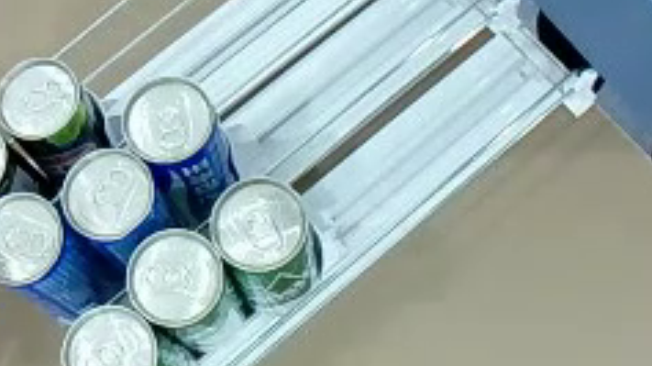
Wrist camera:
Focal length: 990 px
Q: is the green can at (262, 229) too wide for a gripper opening of 6 cm? Yes or no?
A: No
Q: Looking from the blue-and-white can at (177, 133) in the image, is the green can at (262, 229) up or down?
A: Down
